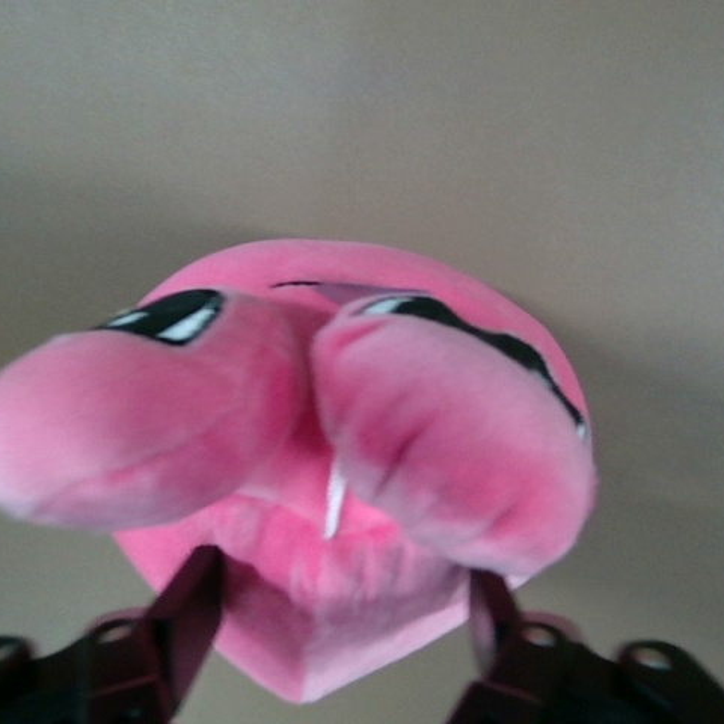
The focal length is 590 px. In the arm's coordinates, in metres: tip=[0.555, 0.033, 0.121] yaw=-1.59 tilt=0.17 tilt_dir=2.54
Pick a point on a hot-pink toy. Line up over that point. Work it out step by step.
Hot-pink toy: at (340, 414)
Spot straight below the gripper: (349, 576)
Gap right in the image ≈ 0.008 m
Gap up in the image ≈ 0.067 m
Image right, in the arm's axes = (cos(yaw), sin(yaw)) = (cos(-1.59), sin(-1.59)) = (-0.019, -1.000)
Image up, in the arm's axes = (-sin(yaw), cos(yaw)) = (1.000, -0.019)
Move = gap right × image right + gap up × image up = 0.008 × (-0.019, -1.000) + 0.067 × (1.000, -0.019) = (0.067, -0.009) m
Goal = tip + move = (0.555, 0.033) + (0.067, -0.009) = (0.622, 0.024) m
Distance to move = √(0.067² + (-0.009)²) = 0.068 m
Lined up to begin with (within 0.02 m)? 0.068 ≥ 0.02, so no
